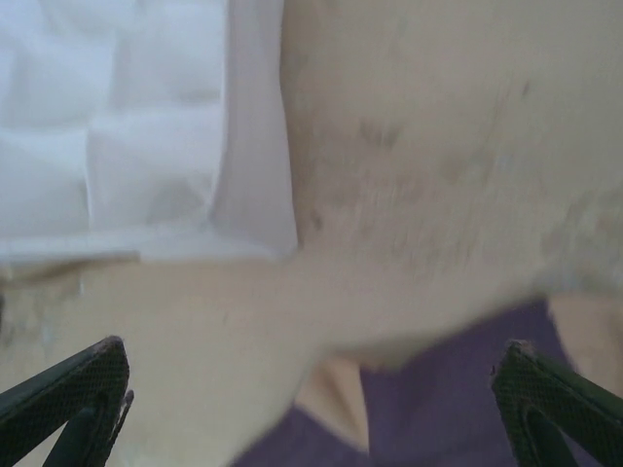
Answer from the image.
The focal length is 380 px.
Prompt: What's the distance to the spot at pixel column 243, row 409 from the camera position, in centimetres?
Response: 23.4 cm.

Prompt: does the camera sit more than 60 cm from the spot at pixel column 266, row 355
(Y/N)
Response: N.

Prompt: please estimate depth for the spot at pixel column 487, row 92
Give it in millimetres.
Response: 257 mm.

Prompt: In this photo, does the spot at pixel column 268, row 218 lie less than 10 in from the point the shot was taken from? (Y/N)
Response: Y.

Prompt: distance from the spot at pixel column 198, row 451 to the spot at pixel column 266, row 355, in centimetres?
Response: 7.1 cm.

